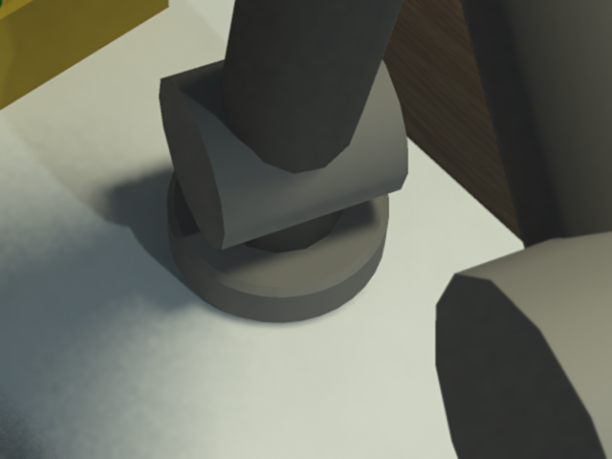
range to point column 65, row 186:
95.8 centimetres
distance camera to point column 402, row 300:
92.5 centimetres
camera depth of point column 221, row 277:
89.0 centimetres
